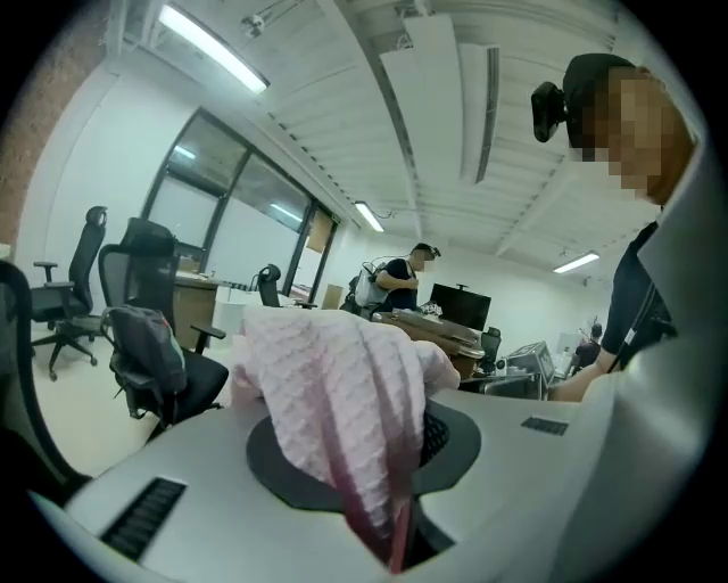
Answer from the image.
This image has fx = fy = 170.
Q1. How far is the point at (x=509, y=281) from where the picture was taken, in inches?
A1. 129.8 in from the camera.

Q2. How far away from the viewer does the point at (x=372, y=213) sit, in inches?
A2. About 121.2 in.

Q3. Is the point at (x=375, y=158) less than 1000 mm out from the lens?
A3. No.

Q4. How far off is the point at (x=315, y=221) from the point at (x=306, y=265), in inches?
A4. That's roughly 39.7 in.

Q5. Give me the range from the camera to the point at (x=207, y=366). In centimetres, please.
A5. It's 76.3 cm away.

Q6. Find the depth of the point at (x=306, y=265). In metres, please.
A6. That's 3.745 m.

